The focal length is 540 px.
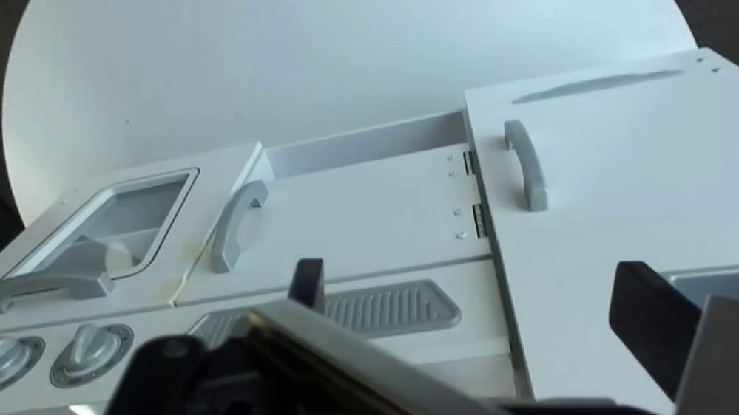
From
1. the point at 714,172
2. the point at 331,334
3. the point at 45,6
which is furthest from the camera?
the point at 45,6

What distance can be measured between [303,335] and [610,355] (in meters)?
0.22

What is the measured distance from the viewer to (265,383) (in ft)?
0.35

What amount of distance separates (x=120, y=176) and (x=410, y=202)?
1.324 feet

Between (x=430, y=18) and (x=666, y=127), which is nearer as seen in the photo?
(x=666, y=127)

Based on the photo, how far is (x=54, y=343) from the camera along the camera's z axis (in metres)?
0.41

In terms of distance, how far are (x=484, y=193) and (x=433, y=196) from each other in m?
0.04

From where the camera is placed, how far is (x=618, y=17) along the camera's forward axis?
604 mm

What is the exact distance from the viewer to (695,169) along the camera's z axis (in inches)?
15.05

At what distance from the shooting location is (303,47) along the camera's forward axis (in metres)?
0.65

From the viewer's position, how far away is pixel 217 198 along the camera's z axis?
552 millimetres

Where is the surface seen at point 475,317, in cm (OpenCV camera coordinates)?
(6.3, 6.6, 32.4)

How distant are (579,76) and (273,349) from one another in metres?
0.54

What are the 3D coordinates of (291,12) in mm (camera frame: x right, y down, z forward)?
(-91, -228, 633)

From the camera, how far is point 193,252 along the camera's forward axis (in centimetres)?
46.9

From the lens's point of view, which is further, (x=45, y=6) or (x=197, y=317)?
(x=45, y=6)

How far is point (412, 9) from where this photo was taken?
62.1cm

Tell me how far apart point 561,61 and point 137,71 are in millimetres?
522

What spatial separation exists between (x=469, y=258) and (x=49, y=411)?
29.1 centimetres

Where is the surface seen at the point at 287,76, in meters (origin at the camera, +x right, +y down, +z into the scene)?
(-0.102, -0.163, 0.673)

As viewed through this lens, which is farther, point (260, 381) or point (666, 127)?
point (666, 127)

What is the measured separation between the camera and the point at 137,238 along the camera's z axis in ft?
1.84

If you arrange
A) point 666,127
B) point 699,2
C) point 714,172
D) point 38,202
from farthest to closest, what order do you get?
point 699,2 → point 38,202 → point 666,127 → point 714,172
